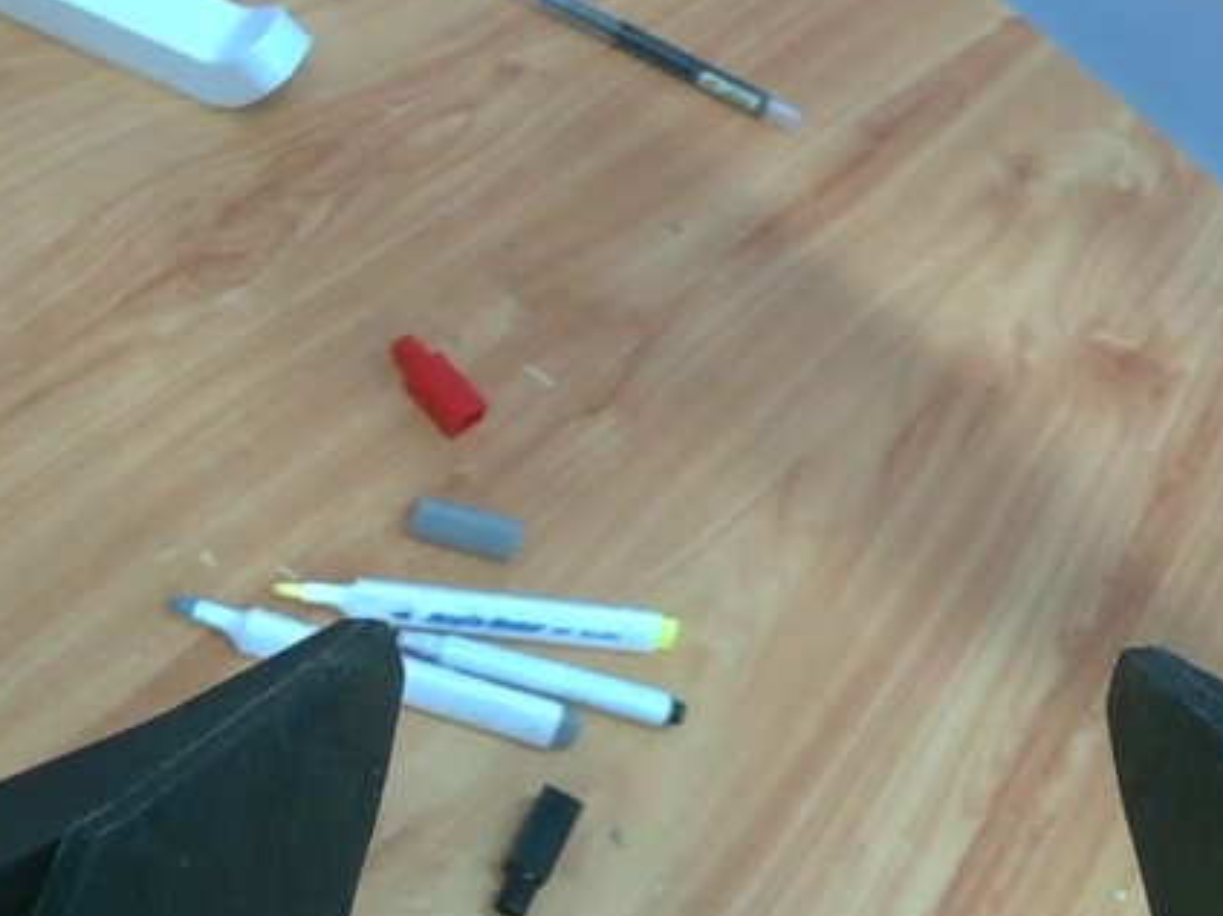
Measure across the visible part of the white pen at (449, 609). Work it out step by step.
True span ~ 11.3 cm
Opposite edges: (273, 591), (678, 634)
Span in pixels = sqrt((678 - 273)**2 + (634 - 591)**2) = 407 px
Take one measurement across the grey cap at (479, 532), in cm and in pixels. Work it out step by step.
True span ~ 3.2 cm
Opposite edges: (410, 514), (519, 543)
Span in pixels = sqrt((519 - 410)**2 + (543 - 514)**2) = 113 px
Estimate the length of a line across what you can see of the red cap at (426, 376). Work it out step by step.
True span ~ 3.5 cm
Opposite edges: (393, 343), (472, 423)
Span in pixels = sqrt((472 - 393)**2 + (423 - 343)**2) = 112 px
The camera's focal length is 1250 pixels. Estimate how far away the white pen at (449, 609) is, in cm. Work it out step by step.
Distance = focal length * true span / span in pixels = 1250 * 11.3 / 407 = 34.7 cm
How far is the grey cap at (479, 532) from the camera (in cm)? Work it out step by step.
Distance = focal length * true span / span in pixels = 1250 * 3.2 / 113 = 35.4 cm
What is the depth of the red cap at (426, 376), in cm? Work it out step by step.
Distance = focal length * true span / span in pixels = 1250 * 3.5 / 112 = 39.1 cm
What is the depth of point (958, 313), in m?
0.50
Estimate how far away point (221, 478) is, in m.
0.35
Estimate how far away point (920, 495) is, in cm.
44.3
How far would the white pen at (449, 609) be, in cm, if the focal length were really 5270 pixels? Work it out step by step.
Distance = focal length * true span / span in pixels = 5270 * 11.3 / 407 = 146.3 cm
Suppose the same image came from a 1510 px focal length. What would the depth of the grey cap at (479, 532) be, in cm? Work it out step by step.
Distance = focal length * true span / span in pixels = 1510 * 3.2 / 113 = 42.8 cm
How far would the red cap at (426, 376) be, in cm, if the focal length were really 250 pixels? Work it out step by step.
Distance = focal length * true span / span in pixels = 250 * 3.5 / 112 = 7.8 cm
